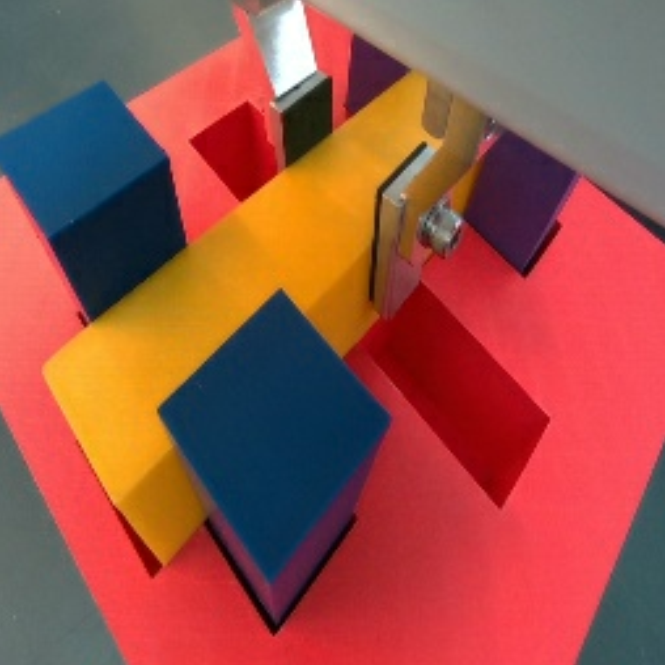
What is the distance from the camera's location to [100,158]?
0.093m

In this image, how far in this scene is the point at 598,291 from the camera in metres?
0.168

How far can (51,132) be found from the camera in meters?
0.095

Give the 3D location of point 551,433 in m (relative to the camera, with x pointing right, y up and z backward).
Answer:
(0.075, -0.026, -0.141)

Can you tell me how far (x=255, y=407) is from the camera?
73mm

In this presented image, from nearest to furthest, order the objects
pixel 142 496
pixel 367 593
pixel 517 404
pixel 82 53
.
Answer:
pixel 142 496, pixel 367 593, pixel 517 404, pixel 82 53

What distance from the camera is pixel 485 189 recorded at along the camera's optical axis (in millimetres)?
162

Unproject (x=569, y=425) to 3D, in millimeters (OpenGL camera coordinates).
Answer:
(82, -24, -143)

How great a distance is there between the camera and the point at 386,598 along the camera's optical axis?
11.5 centimetres

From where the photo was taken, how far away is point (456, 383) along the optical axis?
0.172m

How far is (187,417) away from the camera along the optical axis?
71 mm

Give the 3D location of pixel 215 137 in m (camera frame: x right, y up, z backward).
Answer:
(-0.055, 0.069, -0.189)

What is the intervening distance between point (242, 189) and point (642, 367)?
192 mm

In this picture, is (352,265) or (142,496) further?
(352,265)

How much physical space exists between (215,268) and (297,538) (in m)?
0.066

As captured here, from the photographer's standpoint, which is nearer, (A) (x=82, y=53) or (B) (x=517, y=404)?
(B) (x=517, y=404)

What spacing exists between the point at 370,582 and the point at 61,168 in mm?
112

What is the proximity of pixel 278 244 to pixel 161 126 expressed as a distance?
99 mm

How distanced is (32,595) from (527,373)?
19.6 centimetres

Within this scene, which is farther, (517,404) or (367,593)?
(517,404)

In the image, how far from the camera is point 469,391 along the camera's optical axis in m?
0.169

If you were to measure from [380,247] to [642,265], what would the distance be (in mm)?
132

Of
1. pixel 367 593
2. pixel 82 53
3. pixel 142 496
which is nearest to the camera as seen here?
pixel 142 496
